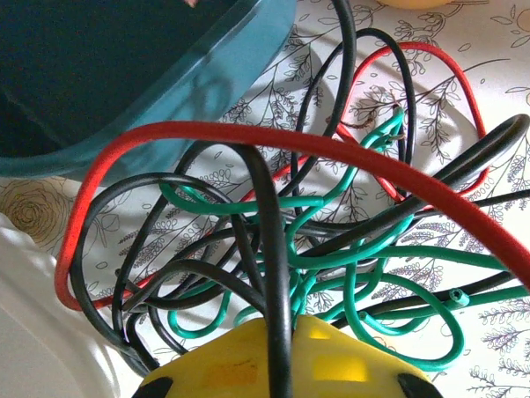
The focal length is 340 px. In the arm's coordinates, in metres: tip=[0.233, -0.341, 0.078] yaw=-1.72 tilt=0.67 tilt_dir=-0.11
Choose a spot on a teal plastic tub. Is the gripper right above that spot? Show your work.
Teal plastic tub: at (99, 79)
Spot straight below the gripper: (288, 317)
Gap right in the image ~ -0.094 m
Gap up in the image ~ 0.117 m
Image right, in the arm's axes = (cos(yaw), sin(yaw)) = (cos(-1.72), sin(-1.72)) = (-0.149, -0.989)
Image up, in the arm's axes = (-sin(yaw), cos(yaw)) = (0.989, -0.149)
Move = gap right * image right + gap up * image up = -0.094 * (-0.149, -0.989) + 0.117 * (0.989, -0.149) = (0.130, 0.076) m
Target = tip + move = (0.233, -0.341) + (0.130, 0.076) = (0.363, -0.265) m
Distance to move = sqrt(0.130**2 + 0.076**2) = 0.151 m
Lined up (within 0.02 m)? 0.151 >= 0.02, so no
